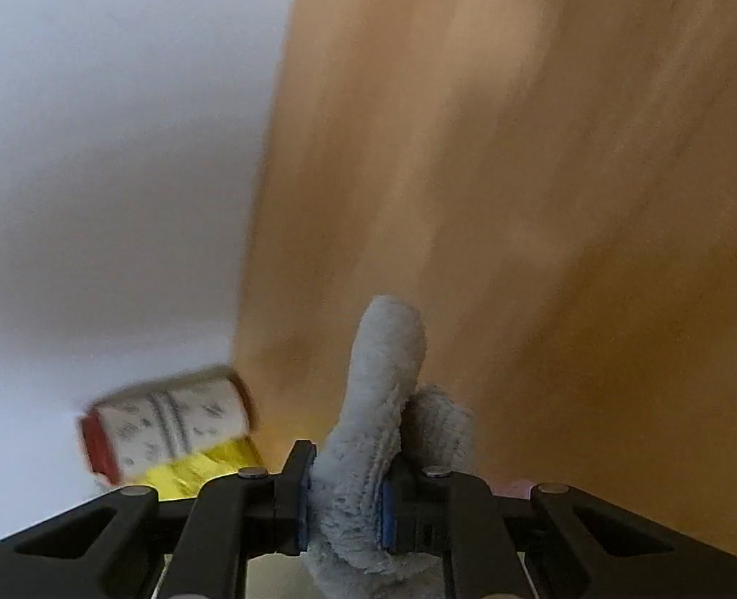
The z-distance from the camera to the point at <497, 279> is 21 cm.
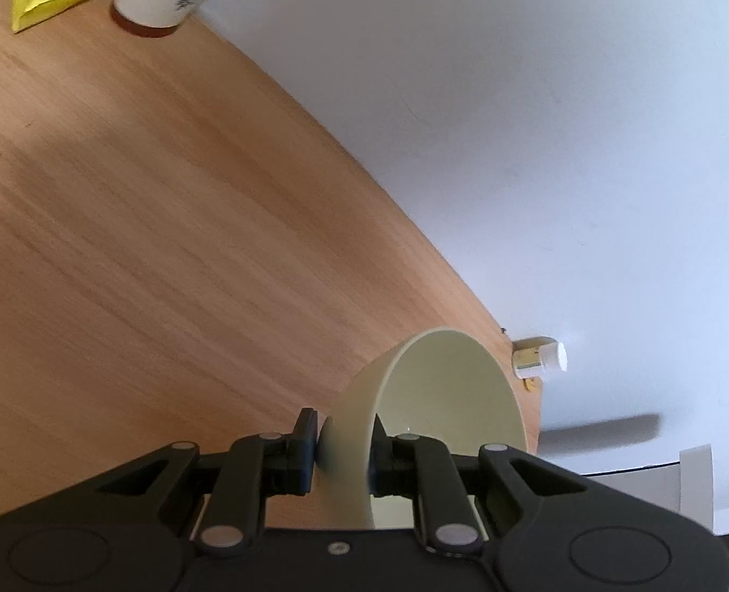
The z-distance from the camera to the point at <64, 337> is 16 cm.
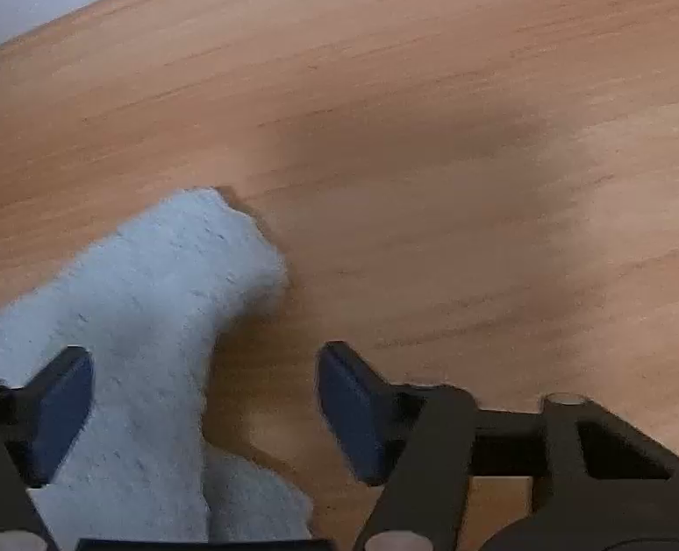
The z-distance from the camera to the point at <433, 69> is 21 cm.
